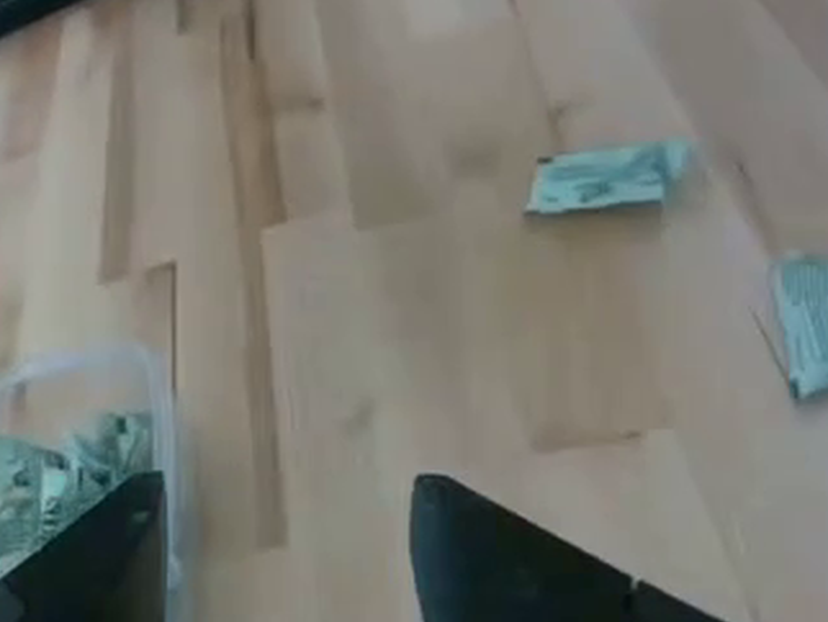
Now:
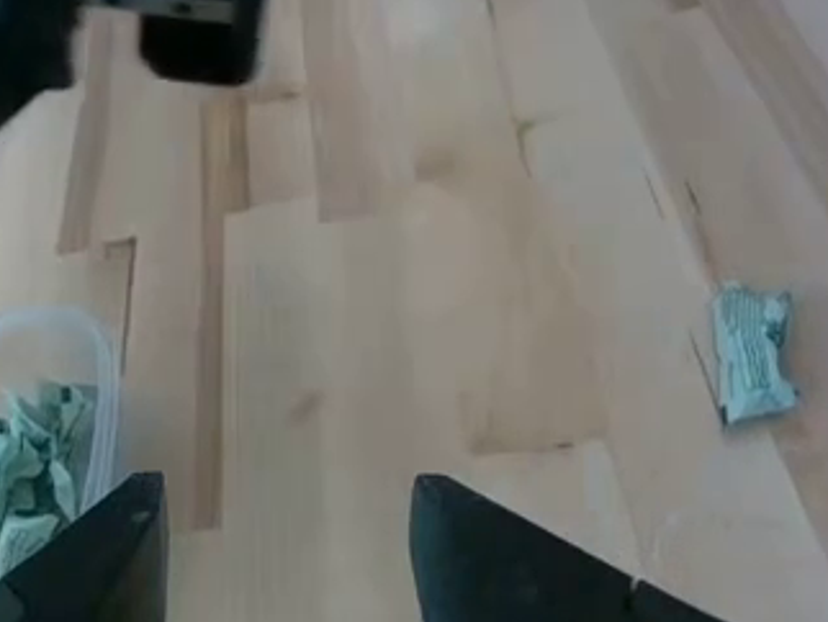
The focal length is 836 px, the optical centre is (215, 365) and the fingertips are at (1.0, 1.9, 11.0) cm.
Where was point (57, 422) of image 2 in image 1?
[115, 453]
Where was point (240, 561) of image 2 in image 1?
[305, 578]
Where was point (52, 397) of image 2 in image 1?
[108, 428]
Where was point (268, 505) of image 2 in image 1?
[331, 519]
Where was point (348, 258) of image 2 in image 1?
[390, 264]
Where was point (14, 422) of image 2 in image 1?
[72, 457]
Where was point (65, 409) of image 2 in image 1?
[122, 440]
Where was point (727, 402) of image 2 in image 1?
[797, 376]
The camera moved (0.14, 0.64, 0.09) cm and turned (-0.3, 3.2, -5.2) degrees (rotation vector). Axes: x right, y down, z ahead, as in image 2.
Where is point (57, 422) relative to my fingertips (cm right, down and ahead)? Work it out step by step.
Match in image 1: (115, 453)
Lens distortion: small
With the camera's turn undone = (115, 453) rotated by (0.3, -3.2, 5.2) degrees = (60, 438)
Parallax in y = 438 - 422 = 16 px
Pixels from centre = 438 - 365 = 73 px
Depth = (focal length * move down - pixels from centre * move ahead) / parallax = (836 * 0.64 - 73 * 0.09) / 16 = (535.04 - 6.57) / 16 = 528.47 / 16 = 33.0 cm
Right of the camera = (x - centre x) * depth / focal length = (57 - 215) * 33.0 / 836 = -6.2 cm
Down from the camera = (y - centre y) * depth / focal length = (422 - 365) * 33.0 / 836 = 2.2 cm
From the fingertips = (right, down, depth) - fingertips = (-6.2, 2.2, 33.0) - (1.0, 1.9, 11.0) = (-7.2, 0.3, 22.0) cm
Between the fingers? no
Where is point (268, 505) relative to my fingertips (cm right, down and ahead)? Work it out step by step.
Match in image 1: (331, 519)
Lens distortion: small, but there's too little parallax to triangulate reliably
Depth ≈ 29.4 cm
Right of the camera = (x - centre x) * depth / focal length = (268 - 215) * 29.4 / 836 = 1.9 cm
Down from the camera = (y - centre y) * depth / focal length = (505 - 365) * 29.4 / 836 = 4.9 cm
From the fingertips = (right, down, depth) - fingertips = (1.9, 4.9, 29.4) - (1.0, 1.9, 11.0) = (0.9, 3.0, 18.4) cm
Between the fingers? no
